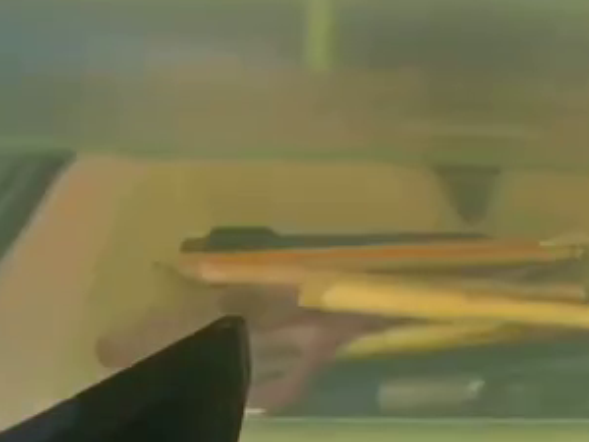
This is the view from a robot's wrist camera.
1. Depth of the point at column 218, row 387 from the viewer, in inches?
3.6 in.
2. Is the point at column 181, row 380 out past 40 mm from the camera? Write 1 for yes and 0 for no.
1
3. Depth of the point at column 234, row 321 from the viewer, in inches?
4.1 in.
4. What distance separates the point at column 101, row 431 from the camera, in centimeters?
6.9 cm.
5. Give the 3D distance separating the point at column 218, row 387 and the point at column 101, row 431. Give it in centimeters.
2.4 cm.
